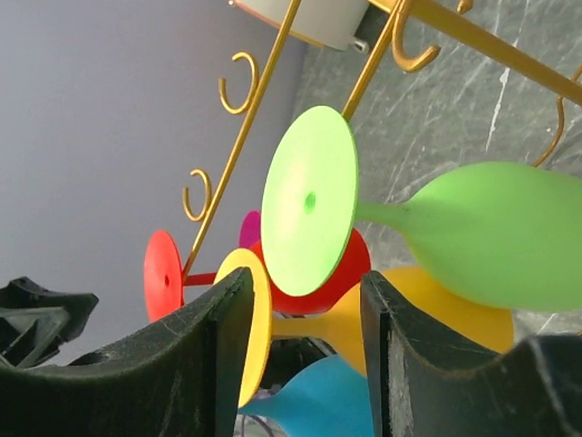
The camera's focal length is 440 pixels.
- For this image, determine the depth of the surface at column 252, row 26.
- I'd say 88.1 cm.
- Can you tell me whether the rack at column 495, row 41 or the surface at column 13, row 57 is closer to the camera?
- The rack at column 495, row 41 sits closer.
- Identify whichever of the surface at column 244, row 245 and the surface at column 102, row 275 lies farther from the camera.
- The surface at column 102, row 275.
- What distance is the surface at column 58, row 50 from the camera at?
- Approximately 75.2 cm.
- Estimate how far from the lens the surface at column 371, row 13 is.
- It's about 71.0 cm away.
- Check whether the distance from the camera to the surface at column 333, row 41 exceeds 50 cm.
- Yes
